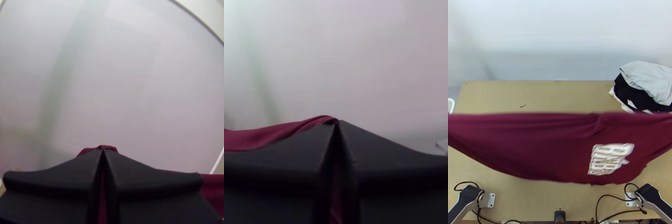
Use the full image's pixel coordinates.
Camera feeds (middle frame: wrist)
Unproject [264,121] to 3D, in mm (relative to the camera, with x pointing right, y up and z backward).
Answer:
(-399, -63, -1096)

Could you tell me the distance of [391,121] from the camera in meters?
0.80

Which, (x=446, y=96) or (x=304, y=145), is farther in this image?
(x=446, y=96)

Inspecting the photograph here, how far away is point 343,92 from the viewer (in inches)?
32.84

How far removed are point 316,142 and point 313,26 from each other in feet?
2.54

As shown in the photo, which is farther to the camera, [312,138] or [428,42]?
[428,42]

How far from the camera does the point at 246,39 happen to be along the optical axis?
91.9cm

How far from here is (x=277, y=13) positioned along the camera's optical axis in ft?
2.60

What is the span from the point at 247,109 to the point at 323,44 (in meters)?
0.64

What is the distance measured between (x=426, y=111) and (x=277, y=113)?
71.3cm

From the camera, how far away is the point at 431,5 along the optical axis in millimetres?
556

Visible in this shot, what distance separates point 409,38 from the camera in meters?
0.64

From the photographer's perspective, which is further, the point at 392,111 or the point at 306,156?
the point at 392,111

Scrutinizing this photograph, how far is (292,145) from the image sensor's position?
65mm

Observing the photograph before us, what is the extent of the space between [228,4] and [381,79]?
0.88m

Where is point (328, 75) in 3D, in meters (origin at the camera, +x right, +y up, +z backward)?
(-0.029, 0.148, -0.826)

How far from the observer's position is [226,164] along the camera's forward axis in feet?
0.13
